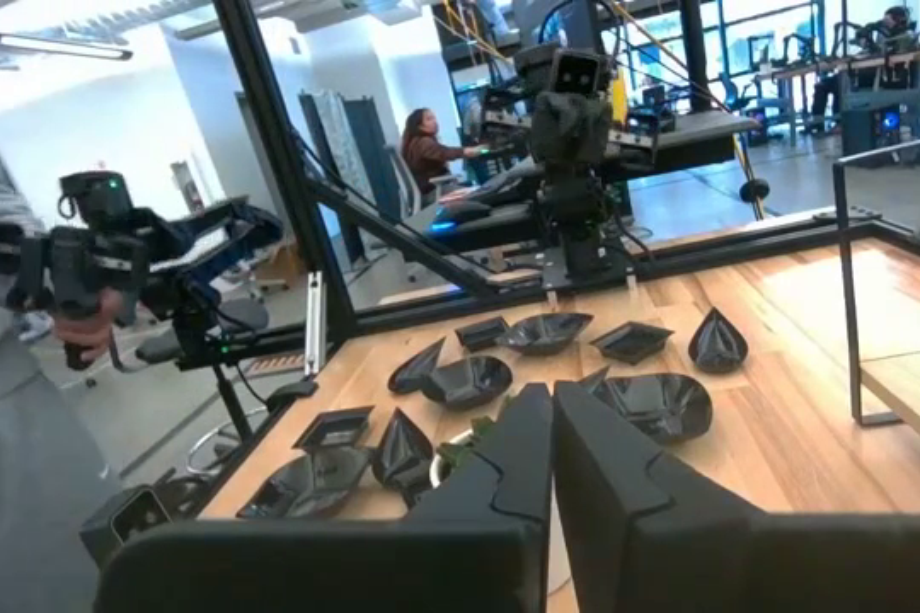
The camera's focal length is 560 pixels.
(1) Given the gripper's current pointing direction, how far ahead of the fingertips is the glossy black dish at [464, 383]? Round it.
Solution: roughly 38 cm
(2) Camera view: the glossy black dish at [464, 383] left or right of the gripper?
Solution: left
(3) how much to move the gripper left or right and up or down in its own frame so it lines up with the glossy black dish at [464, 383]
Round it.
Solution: 5 cm left, 20 cm down
